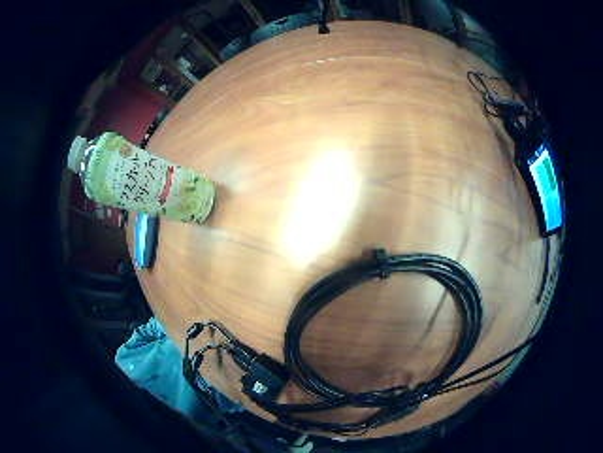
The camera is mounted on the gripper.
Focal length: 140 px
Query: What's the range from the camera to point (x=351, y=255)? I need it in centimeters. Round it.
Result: 10 cm.
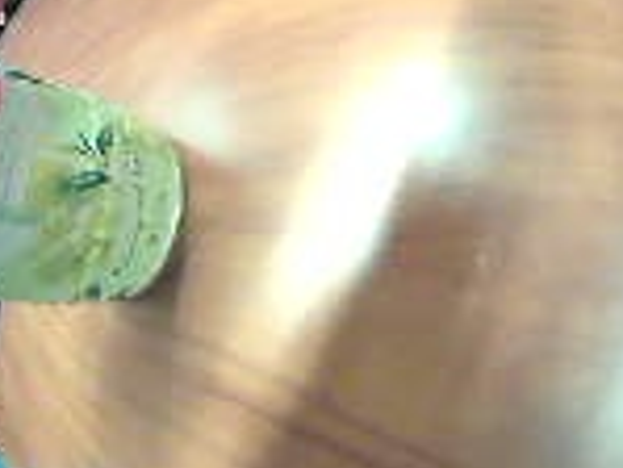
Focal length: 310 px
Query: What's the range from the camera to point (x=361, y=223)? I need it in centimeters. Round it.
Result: 7 cm.
